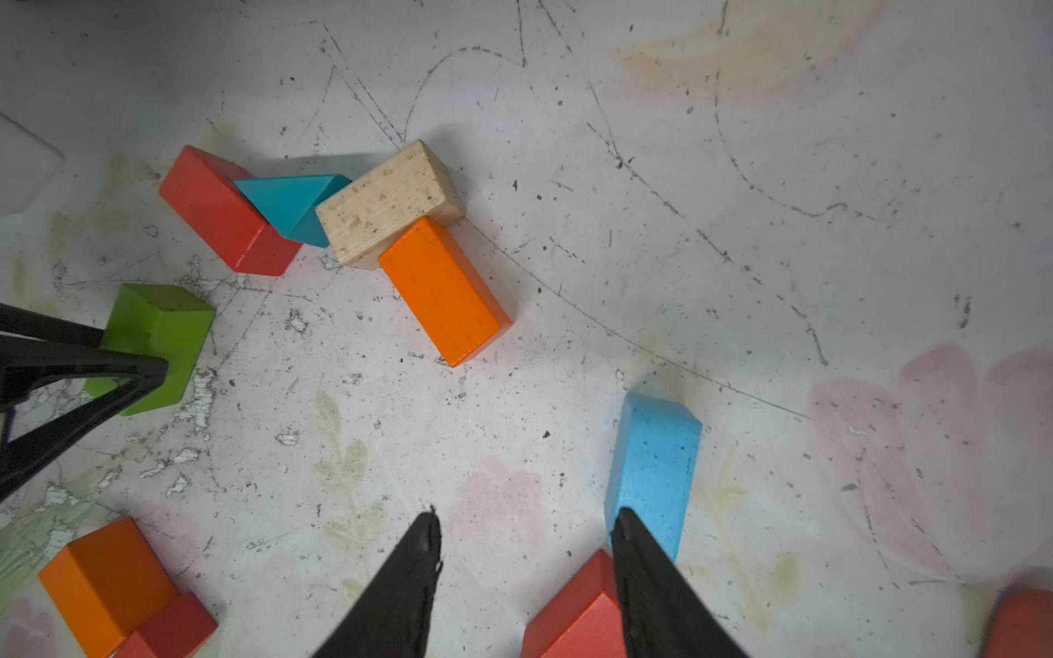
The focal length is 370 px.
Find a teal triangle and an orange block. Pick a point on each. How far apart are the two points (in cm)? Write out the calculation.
Teal triangle: pixel (287, 199), depth ≈ 17.6 cm
Orange block: pixel (455, 307), depth ≈ 16.4 cm
Offset in the image plane ≈ 9.6 cm
Depth offset = 17.6 - 16.4 = 1.2 cm
Straight-line distance = √(offset in the image plane² + depth offset²) = √(9.6² + 1.2²) = 9.7 cm
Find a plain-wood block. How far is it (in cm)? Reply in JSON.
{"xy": [407, 190], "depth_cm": 16.7}
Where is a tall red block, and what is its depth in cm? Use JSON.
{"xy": [199, 190], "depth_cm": 18.3}
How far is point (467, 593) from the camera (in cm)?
20.0
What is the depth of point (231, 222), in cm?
18.1
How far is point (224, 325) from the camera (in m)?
0.218
